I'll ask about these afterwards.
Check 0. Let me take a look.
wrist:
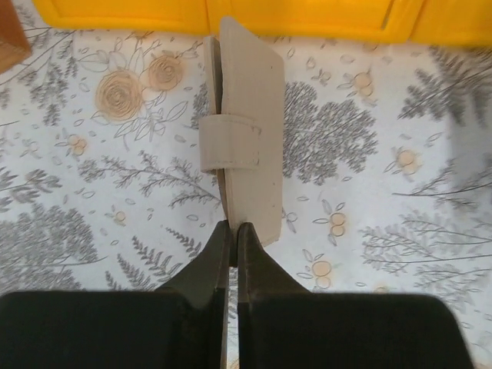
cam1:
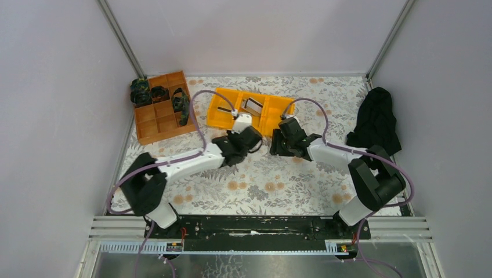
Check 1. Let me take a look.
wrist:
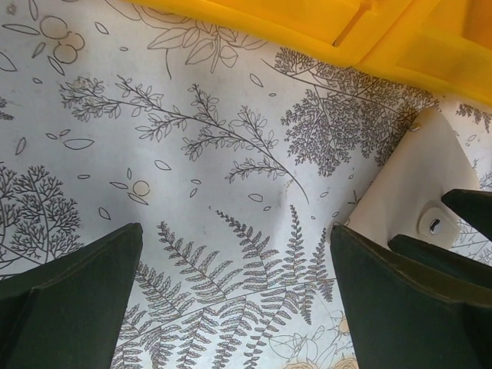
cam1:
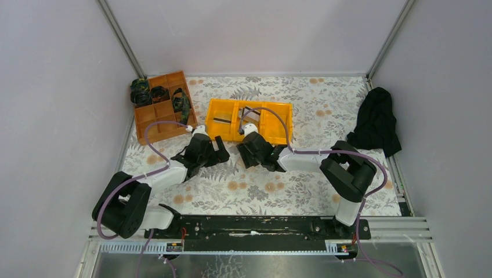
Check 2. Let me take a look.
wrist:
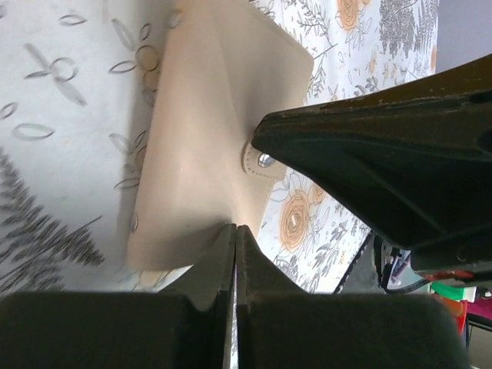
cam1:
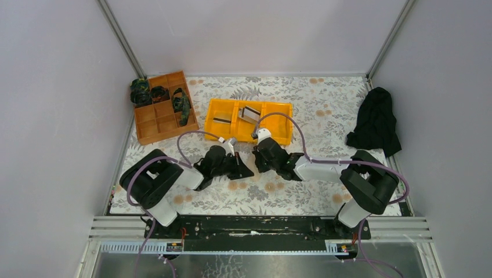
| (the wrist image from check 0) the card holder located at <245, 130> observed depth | 5 in |
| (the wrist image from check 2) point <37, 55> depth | 4 in |
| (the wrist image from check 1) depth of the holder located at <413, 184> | 8 in |
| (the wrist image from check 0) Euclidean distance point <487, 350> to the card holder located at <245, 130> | 9 in |
